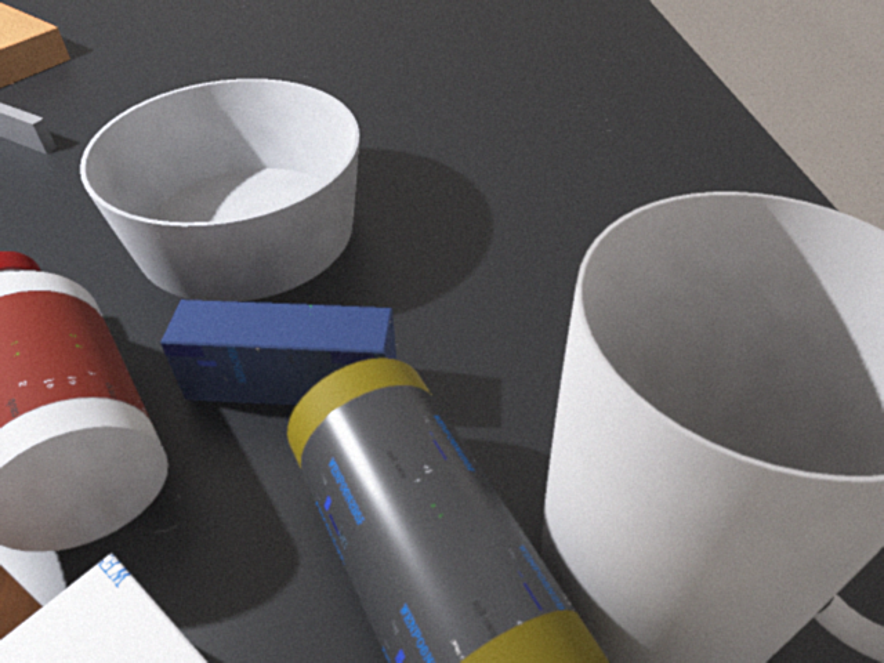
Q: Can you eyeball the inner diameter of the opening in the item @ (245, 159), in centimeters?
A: 13.8 centimeters
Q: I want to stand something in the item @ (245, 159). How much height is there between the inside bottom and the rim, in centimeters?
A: 5.5 centimeters
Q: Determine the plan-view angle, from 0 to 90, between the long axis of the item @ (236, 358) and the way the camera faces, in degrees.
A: 85°
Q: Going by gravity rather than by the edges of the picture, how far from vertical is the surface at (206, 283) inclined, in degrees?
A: 10°
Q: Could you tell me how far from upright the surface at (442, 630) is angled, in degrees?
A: 61°
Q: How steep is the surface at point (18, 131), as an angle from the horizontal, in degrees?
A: 90°
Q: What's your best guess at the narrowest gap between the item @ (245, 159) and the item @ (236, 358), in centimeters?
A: 3.2 centimeters
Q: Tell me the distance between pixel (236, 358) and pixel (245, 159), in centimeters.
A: 19.5 centimeters
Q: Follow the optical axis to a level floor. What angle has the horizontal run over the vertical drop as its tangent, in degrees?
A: 44°
